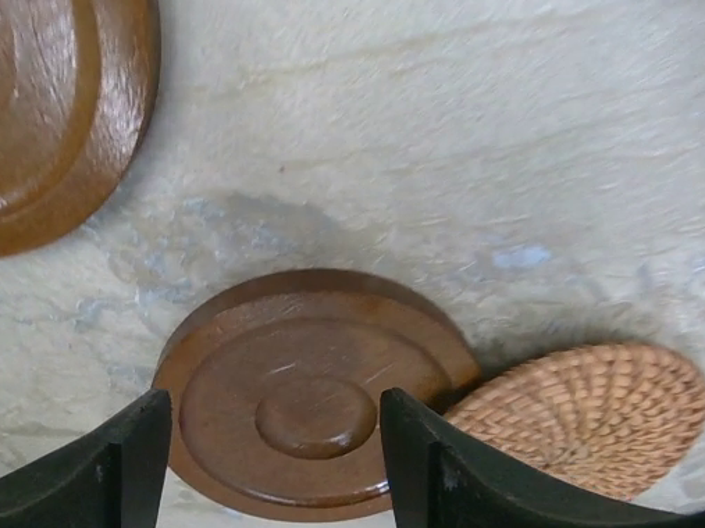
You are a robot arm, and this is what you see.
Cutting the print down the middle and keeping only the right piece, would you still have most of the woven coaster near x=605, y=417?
yes

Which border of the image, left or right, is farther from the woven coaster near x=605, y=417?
left

